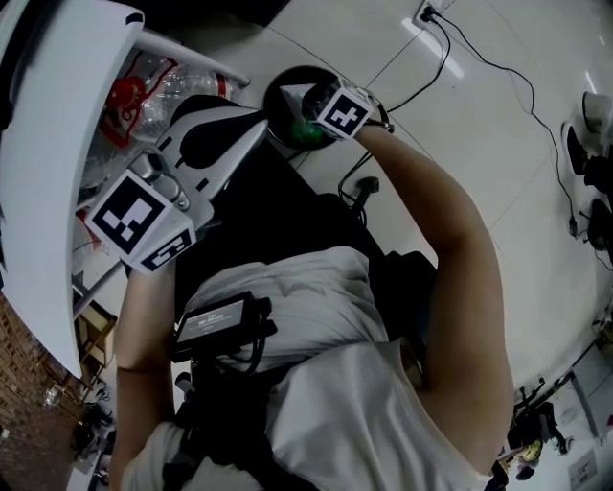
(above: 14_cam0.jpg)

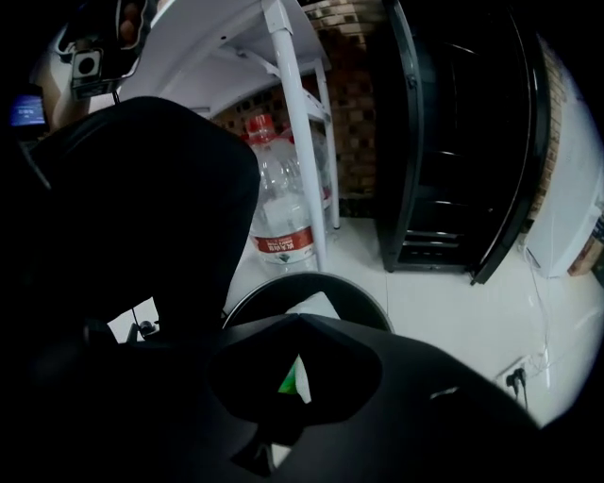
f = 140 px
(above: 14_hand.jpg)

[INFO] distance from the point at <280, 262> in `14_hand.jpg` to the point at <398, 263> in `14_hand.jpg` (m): 0.356
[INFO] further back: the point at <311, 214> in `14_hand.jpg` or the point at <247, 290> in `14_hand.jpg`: point at <247, 290> in `14_hand.jpg`
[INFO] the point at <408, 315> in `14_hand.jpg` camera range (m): 0.301
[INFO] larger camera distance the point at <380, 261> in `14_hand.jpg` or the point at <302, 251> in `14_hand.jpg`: point at <380, 261> in `14_hand.jpg`
